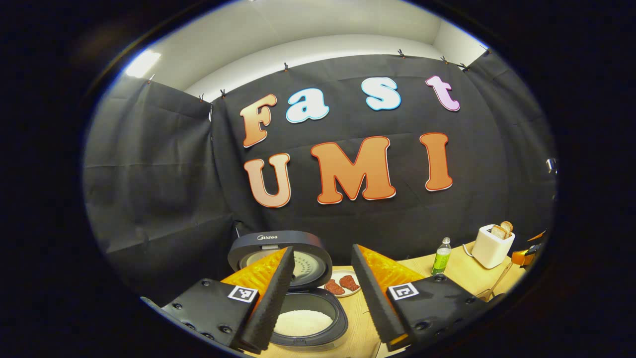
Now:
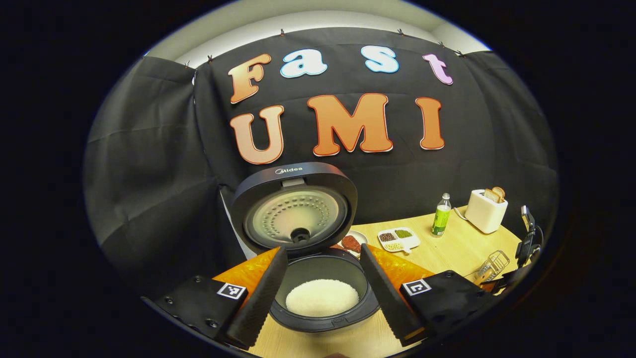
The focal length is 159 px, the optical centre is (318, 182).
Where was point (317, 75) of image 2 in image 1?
[319, 119]
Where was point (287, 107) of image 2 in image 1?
[293, 155]
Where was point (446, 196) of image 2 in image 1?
[446, 240]
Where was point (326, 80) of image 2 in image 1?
[329, 125]
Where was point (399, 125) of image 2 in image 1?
[402, 168]
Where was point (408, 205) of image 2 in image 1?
[412, 247]
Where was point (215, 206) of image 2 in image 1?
[230, 239]
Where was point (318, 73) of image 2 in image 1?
[321, 117]
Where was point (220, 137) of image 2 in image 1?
[236, 177]
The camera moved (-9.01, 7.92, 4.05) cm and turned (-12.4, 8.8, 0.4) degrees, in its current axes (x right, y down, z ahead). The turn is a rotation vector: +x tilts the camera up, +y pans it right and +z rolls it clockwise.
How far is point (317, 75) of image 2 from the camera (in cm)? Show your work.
In image 1: (319, 119)
Lens distortion: too large to triangulate
Depth by eye ≈ 56.6 cm
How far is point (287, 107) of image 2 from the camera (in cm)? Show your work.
In image 1: (293, 155)
Lens distortion: too large to triangulate
Depth by eye ≈ 63.8 cm
